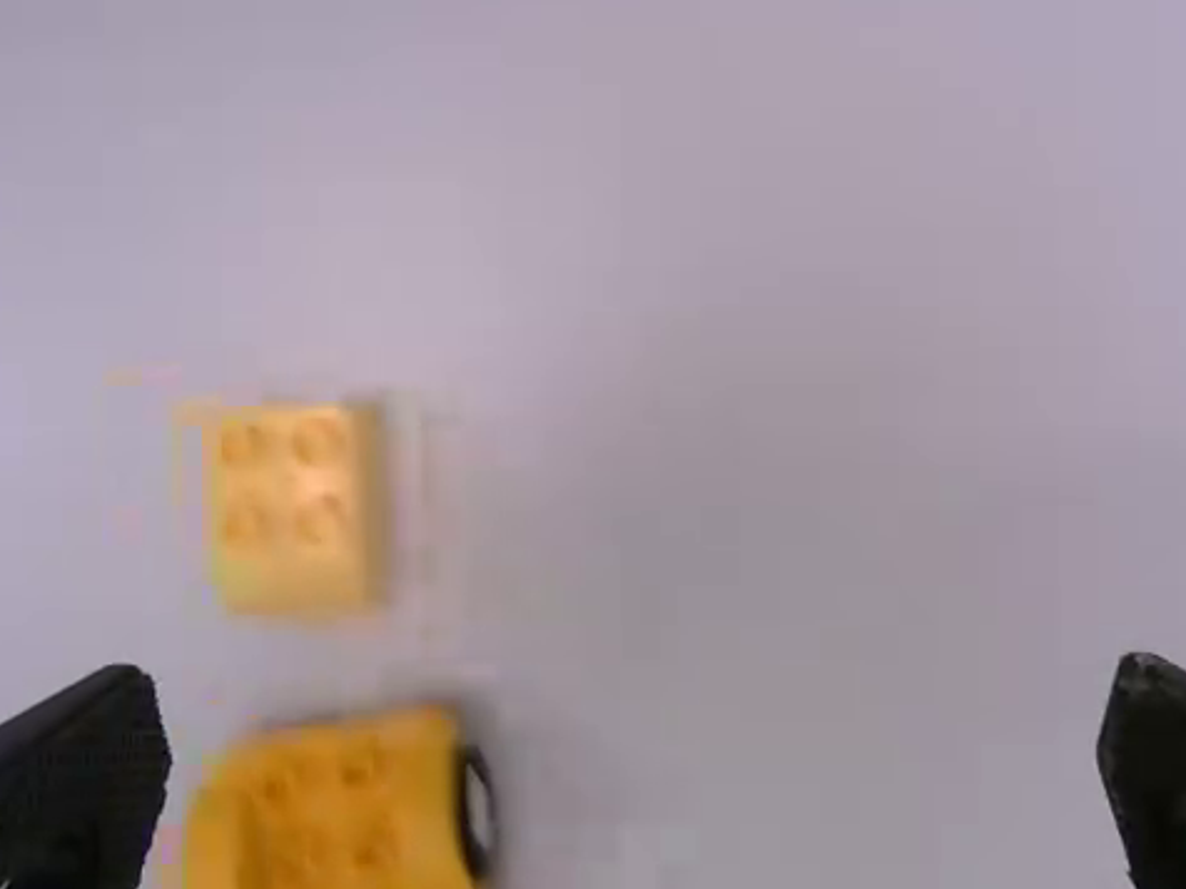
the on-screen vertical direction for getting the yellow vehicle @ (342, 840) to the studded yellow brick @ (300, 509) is up
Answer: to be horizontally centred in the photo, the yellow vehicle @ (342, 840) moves right.
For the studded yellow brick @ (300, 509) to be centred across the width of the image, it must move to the right.
